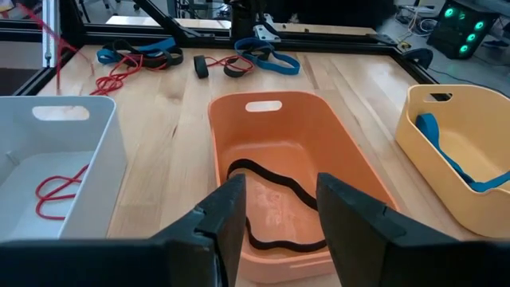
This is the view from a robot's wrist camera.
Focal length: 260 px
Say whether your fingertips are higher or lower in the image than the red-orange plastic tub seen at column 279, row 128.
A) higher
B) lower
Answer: B)
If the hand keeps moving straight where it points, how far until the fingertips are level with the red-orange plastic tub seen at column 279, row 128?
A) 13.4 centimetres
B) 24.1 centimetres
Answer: B)
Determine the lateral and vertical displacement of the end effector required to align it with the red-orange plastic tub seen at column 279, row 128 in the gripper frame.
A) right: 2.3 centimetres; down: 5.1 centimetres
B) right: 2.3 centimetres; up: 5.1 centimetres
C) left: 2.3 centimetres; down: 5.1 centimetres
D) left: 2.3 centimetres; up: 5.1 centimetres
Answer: A)
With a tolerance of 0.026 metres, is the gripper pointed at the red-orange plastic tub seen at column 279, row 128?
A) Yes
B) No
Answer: B)
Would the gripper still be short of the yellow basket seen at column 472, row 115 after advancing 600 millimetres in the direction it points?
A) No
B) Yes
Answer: A)
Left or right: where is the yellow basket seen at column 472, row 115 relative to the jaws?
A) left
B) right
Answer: B)
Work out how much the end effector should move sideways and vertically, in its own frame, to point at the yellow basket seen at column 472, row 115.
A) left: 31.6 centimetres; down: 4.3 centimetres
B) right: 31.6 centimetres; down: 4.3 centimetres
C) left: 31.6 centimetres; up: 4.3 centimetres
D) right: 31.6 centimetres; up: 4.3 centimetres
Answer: B)
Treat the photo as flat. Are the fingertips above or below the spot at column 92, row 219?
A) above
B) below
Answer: A)
